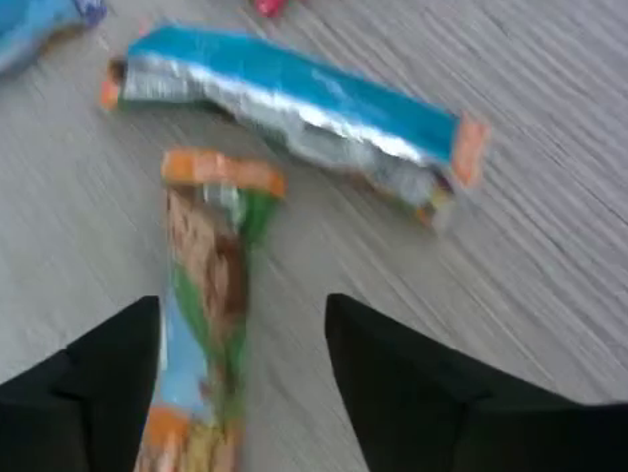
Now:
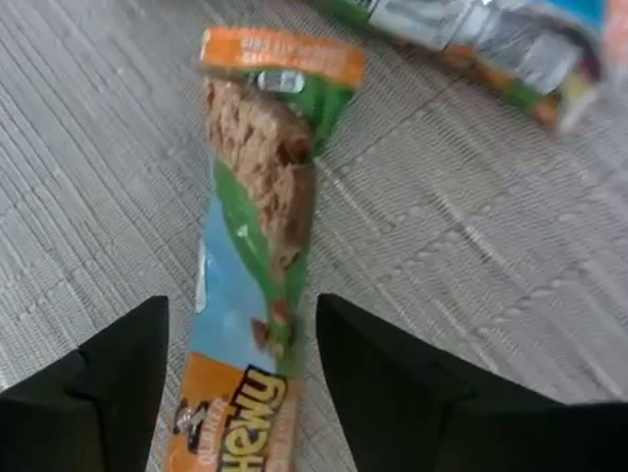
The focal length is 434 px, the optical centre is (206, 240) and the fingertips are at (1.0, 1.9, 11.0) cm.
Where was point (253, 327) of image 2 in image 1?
[199, 385]
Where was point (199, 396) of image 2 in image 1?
[158, 442]
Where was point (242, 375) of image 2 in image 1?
[192, 423]
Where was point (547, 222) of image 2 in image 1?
[433, 297]
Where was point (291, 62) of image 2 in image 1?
[231, 176]
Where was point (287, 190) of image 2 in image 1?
[224, 274]
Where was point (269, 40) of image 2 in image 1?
[213, 160]
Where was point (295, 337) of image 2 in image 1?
[235, 390]
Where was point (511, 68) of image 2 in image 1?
[392, 188]
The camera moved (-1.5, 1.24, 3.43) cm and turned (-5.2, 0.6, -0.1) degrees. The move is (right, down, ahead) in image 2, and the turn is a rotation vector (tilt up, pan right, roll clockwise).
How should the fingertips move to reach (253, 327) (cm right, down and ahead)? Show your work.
Same point in image 1: (199, 385)
Lens distortion: small
With the camera's turn undone = (199, 385) rotated by (5.2, -0.6, 0.1) degrees = (194, 342)
Disparity in x = 194 - 253 = -59 px
Pixels from centre = 194 - 206 = -12 px
Depth = (focal length × move right - pixels from centre × move ahead) / disparity = (434 × (-1.5) - (-12) × 3.43) / (-59) = (-651 - (-41.16)) / (-59) = -609.84 / (-59) = 10.3 cm
Right of the camera = (x - centre x) × depth / focal length = (253 - 206) × 10.3 / 434 = 1.1 cm
Down from the camera = (y - centre y) × depth / focal length = (327 - 240) × 10.3 / 434 = 2.1 cm
Offset = (right, down, depth) - fingertips = (1.1, 2.1, 10.3) - (1.0, 1.9, 11.0) = (0.1, 0.2, -0.7) cm
Between the fingers? yes
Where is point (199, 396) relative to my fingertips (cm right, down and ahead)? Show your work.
Same point in image 1: (158, 442)
Lens distortion: small
With the camera's turn undone = (158, 442) rotated by (5.2, -0.6, 0.1) degrees = (155, 396)
Disparity in x = 155 - 199 = -44 px
Pixels from centre = 155 - 206 = -51 px
Depth = (focal length × move right - pixels from centre × move ahead) / disparity = (434 × (-1.5) - (-51) × 3.43) / (-44) = (-651 - (-174.93)) / (-44) = -476.07 / (-44) = 10.8 cm
Right of the camera = (x - centre x) × depth / focal length = (199 - 206) × 10.8 / 434 = -0.2 cm
Down from the camera = (y - centre y) × depth / focal length = (396 - 240) × 10.8 / 434 = 3.9 cm
Offset = (right, down, depth) - fingertips = (-0.2, 3.9, 10.8) - (1.0, 1.9, 11.0) = (-1.2, 2.0, -0.2) cm
Between the fingers? no
